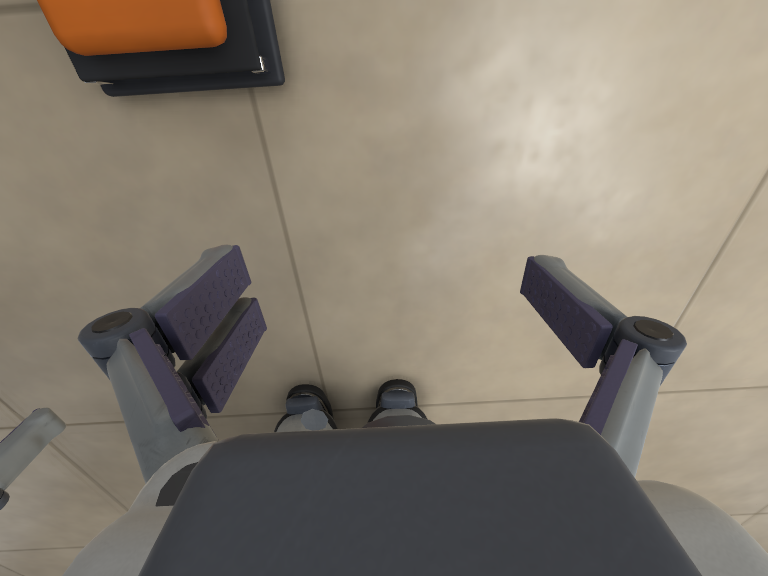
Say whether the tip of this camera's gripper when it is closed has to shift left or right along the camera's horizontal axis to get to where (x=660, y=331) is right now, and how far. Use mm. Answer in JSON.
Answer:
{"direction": "right", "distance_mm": 75}

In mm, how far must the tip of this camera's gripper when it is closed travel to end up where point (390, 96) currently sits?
266

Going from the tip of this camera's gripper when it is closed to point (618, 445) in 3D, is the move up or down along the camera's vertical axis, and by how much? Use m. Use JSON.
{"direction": "down", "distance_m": 0.034}

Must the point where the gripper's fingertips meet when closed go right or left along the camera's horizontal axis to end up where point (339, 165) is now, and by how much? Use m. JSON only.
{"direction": "left", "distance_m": 0.054}

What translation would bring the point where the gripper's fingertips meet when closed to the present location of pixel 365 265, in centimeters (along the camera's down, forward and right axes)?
(-2.9, 28.2, -2.8)

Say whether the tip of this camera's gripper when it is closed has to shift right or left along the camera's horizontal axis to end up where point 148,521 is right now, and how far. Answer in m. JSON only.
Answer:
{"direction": "left", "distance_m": 0.031}

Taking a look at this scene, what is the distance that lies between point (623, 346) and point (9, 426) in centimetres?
99.3

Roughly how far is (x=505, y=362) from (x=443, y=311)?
0.550ft

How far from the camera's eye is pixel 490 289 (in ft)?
1.445

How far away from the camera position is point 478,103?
1.033 feet

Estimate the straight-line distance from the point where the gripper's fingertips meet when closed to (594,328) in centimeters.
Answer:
7.7

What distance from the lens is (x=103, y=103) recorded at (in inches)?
12.11

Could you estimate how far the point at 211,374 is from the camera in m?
0.099

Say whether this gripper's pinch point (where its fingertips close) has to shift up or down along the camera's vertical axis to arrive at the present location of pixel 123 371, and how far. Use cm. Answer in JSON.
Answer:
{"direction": "down", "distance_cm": 2.2}

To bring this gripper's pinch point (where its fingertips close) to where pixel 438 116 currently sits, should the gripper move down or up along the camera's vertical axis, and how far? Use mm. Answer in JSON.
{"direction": "up", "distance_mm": 184}

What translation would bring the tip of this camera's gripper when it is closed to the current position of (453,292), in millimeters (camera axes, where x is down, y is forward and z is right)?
(10, 309, 102)

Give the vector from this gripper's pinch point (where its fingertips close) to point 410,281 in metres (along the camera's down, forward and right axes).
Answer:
(-0.007, 0.297, 0.037)

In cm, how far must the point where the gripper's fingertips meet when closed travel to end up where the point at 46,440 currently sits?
25.5

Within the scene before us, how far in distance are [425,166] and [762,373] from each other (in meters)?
0.756

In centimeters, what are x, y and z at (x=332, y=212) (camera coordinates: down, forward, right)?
(-9.6, 37.4, -6.5)
